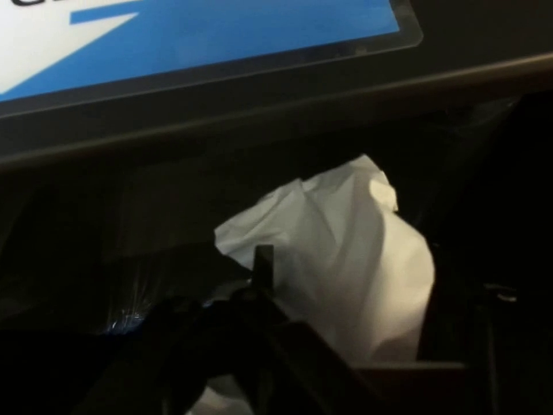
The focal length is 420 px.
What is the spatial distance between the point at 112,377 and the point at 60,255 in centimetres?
36.2

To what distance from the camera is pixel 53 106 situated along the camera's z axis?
5.95 inches

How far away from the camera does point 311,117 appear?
0.15m

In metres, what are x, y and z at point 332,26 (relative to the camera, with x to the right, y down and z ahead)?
(0.021, -0.067, 0.156)

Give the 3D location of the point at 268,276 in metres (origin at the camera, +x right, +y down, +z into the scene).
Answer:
(-0.002, 0.022, 0.136)

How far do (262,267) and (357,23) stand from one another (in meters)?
0.10

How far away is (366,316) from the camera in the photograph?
130 millimetres

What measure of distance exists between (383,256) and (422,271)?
0.047 ft

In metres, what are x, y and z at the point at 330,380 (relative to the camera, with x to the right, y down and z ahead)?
(0.011, 0.034, 0.083)

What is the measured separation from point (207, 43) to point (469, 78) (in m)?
0.09

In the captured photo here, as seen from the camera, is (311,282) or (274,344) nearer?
(274,344)

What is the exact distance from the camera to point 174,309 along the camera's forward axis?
11.1 cm

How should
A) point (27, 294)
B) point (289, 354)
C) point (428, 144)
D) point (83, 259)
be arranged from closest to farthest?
point (289, 354)
point (428, 144)
point (27, 294)
point (83, 259)

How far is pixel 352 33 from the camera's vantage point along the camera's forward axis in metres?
0.15

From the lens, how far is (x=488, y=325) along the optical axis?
0.353 ft

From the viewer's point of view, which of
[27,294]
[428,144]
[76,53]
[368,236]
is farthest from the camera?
[27,294]

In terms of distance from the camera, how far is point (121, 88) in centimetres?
15.2

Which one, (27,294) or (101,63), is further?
(27,294)

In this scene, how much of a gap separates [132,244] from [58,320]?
0.401 ft

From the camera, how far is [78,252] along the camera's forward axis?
1.441 feet

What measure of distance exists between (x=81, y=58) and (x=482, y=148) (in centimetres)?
21.2

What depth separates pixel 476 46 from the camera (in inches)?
5.81
